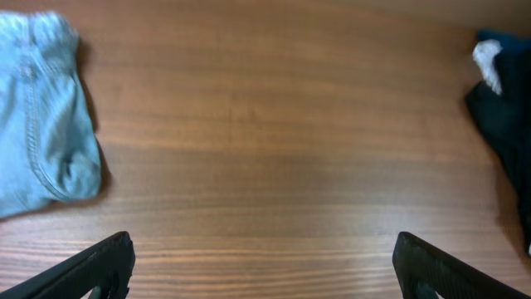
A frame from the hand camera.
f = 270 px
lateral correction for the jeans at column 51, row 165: left
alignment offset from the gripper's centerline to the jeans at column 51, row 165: left 22.5 cm, then down 6.5 cm
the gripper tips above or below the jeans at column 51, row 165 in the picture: below
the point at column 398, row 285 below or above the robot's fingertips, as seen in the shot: below
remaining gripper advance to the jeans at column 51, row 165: 17.2 cm
